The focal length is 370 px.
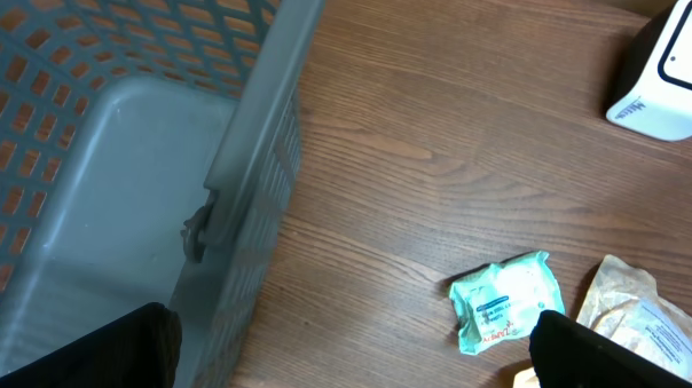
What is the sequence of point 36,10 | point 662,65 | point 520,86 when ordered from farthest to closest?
1. point 520,86
2. point 662,65
3. point 36,10

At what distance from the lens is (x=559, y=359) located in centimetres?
8.2

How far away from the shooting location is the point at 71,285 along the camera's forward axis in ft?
1.219

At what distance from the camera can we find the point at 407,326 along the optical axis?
0.384 metres

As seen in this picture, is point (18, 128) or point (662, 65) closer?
point (18, 128)

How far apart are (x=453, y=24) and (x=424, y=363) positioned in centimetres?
38.6

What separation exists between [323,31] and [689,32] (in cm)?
37.1

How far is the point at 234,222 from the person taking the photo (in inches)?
6.30

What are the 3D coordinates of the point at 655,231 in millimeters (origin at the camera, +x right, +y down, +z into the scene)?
(337, 41, 395)

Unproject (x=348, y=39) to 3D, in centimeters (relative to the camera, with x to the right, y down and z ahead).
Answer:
(0.3, -18.4, 44.3)

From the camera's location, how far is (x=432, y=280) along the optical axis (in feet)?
1.283

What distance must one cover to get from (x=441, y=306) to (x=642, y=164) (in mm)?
278

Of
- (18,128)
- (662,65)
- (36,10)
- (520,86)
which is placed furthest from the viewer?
(520,86)

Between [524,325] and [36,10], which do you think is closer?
[36,10]

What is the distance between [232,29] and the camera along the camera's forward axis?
0.274 meters

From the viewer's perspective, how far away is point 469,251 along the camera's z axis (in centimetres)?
39.6

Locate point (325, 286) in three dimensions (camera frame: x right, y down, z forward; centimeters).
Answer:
(-2.1, 9.8, 39.3)

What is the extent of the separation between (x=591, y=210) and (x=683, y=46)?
17.7cm

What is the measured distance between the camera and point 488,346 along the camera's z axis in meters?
0.352

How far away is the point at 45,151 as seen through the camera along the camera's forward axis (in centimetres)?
35.5

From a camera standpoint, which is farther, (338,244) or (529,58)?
(529,58)

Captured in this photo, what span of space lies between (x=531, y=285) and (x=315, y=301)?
219 mm

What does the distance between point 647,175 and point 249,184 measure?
452 millimetres
